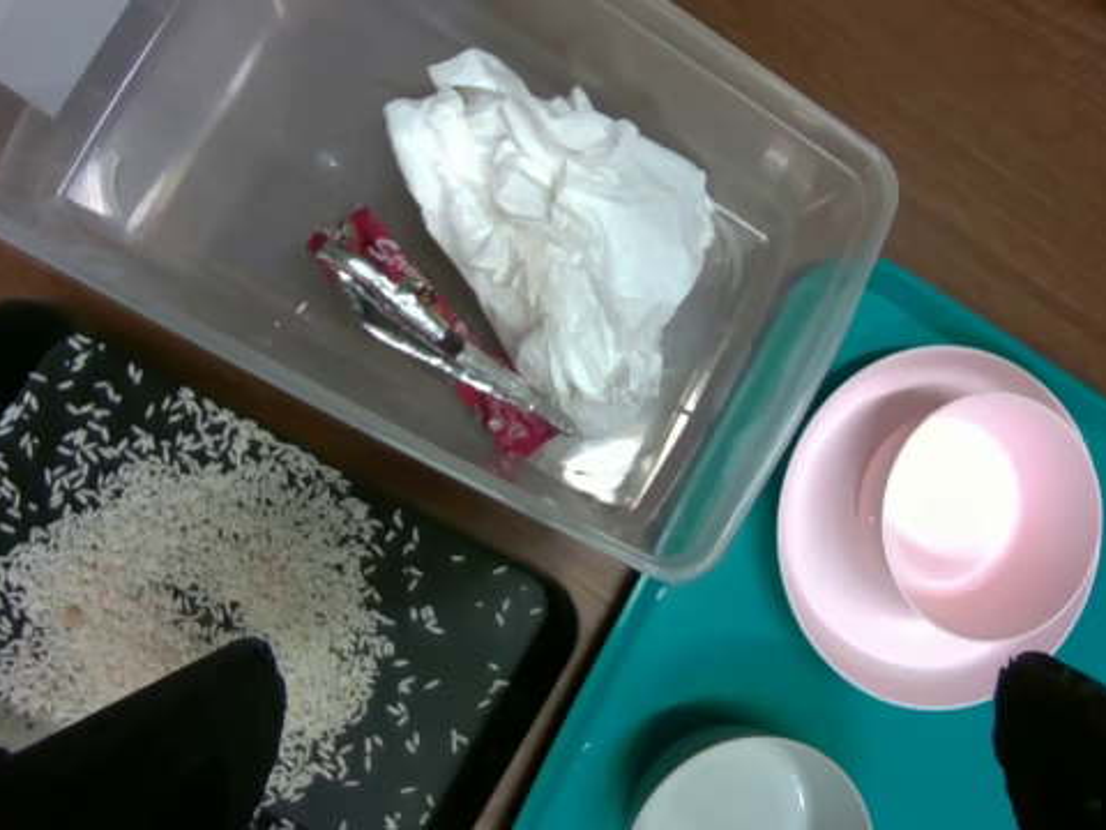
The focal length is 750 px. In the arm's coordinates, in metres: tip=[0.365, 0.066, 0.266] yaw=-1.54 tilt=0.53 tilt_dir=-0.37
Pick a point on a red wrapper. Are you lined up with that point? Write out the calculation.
Red wrapper: at (519, 429)
Where the gripper would land: (532, 525)
Offset right in the image ≈ 0.000 m
Offset up in the image ≈ 0.034 m
Image right, in the arm's axes = (cos(yaw), sin(yaw)) = (cos(-1.54), sin(-1.54)) = (0.031, -1.000)
Image up, in the arm's axes = (-sin(yaw), cos(yaw)) = (1.000, 0.031)
Move = offset right × image right + offset up × image up = 0.000 × (0.031, -1.000) + 0.034 × (1.000, 0.031) = (0.034, 0.001) m
Goal = tip + move = (0.365, 0.066) + (0.034, 0.001) = (0.399, 0.067) m
Distance to move = √(0.034² + 0.001²) = 0.034 m
Lined up (within 0.02 m)? 0.034 ≥ 0.02, so no
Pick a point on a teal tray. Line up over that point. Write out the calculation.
Teal tray: at (710, 665)
Where the gripper would land: (532, 525)
Offset right in the image ≈ 0.097 m
Offset up in the image ≈ -0.083 m
Image right, in the arm's axes = (cos(yaw), sin(yaw)) = (cos(-1.54), sin(-1.54)) = (0.031, -1.000)
Image up, in the arm's axes = (-sin(yaw), cos(yaw)) = (1.000, 0.031)
Move = offset right × image right + offset up × image up = 0.097 × (0.031, -1.000) + (-0.083) × (1.000, 0.031) = (-0.080, -0.100) m
Goal = tip + move = (0.365, 0.066) + (-0.080, -0.100) = (0.285, -0.034) m
Distance to move = √((-0.080)² + (-0.100)²) = 0.128 m
Lined up before moving (within 0.02 m)? 0.128 ≥ 0.02, so no
